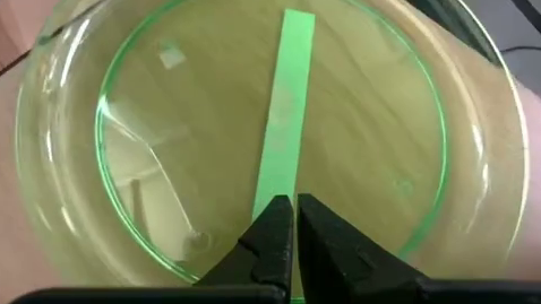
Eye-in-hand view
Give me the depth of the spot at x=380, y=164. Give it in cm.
Depth: 12.3 cm.
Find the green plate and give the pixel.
x=264, y=124
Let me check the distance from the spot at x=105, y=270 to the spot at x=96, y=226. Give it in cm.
1.3 cm or so.
